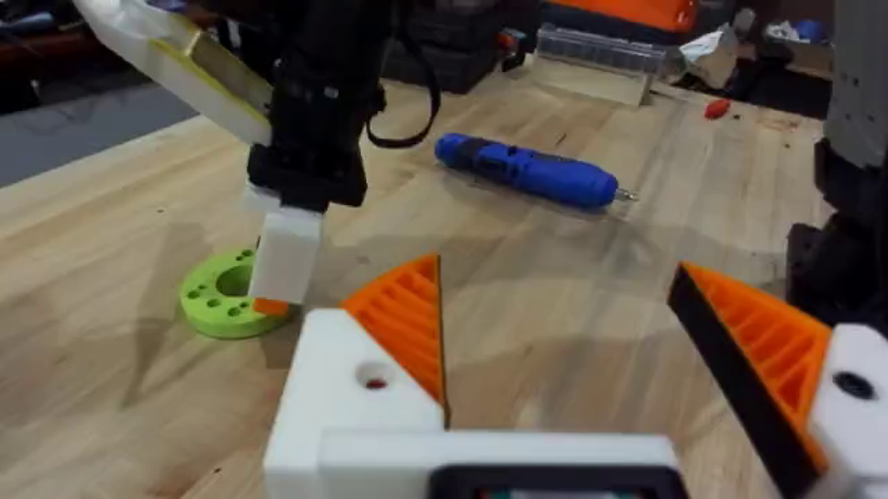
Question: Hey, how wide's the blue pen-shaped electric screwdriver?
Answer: 1.7 inches

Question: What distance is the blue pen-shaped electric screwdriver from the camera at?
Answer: 20.7 inches

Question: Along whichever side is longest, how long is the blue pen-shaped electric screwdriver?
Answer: 9.2 inches

